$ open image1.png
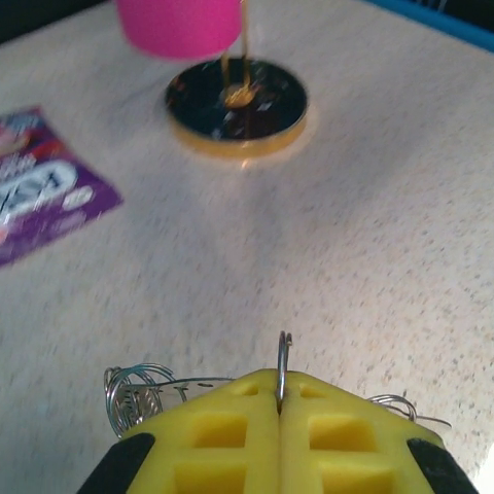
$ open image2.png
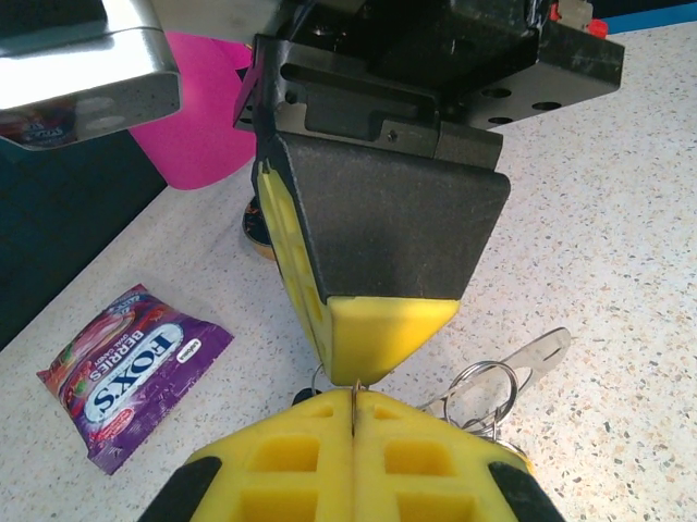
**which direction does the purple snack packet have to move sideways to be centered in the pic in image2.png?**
right

